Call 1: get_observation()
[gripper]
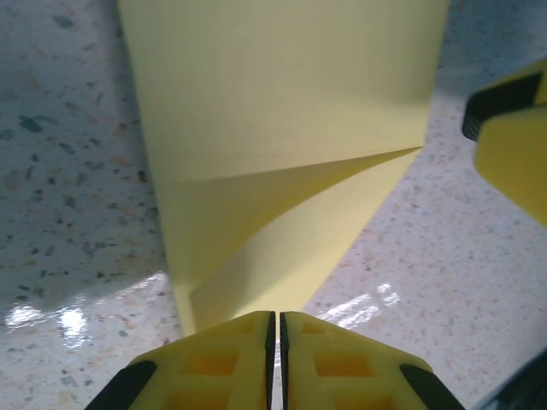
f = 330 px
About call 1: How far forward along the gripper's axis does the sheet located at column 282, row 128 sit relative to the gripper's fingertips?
0.047m
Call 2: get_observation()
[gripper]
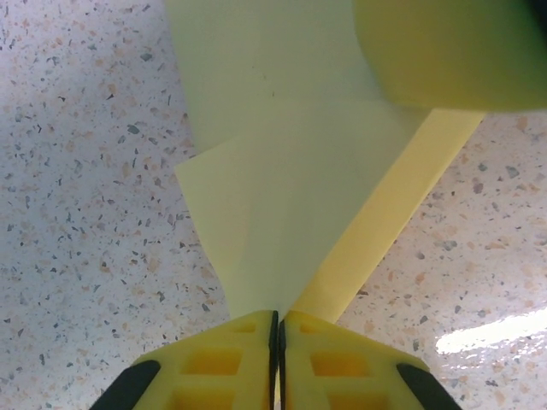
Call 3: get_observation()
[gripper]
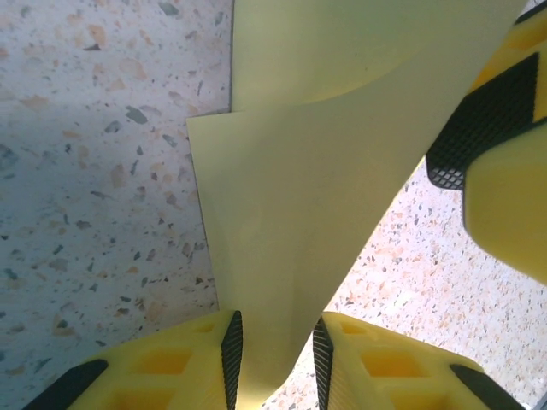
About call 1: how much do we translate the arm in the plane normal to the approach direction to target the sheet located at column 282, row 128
right 0.001m, up 0.044m
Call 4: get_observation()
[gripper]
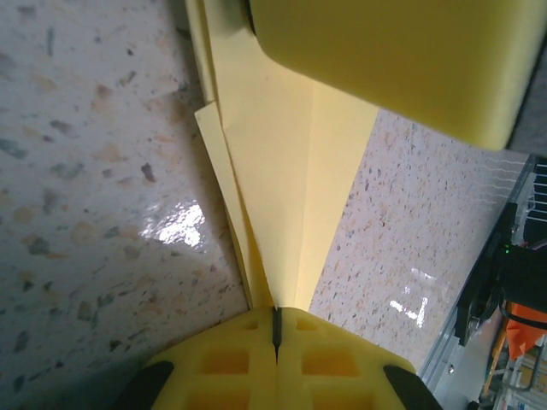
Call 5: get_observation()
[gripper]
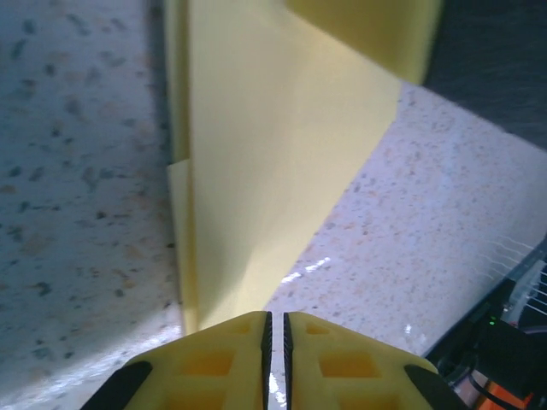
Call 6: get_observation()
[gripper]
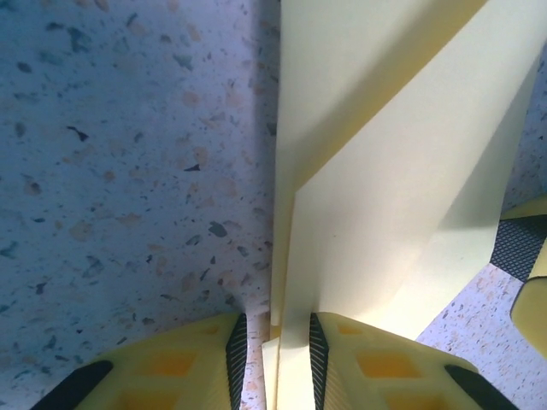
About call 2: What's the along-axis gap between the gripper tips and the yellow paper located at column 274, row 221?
0.028m
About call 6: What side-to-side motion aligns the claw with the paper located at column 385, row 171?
right 0.029m
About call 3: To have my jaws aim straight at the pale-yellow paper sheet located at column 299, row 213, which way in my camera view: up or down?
up
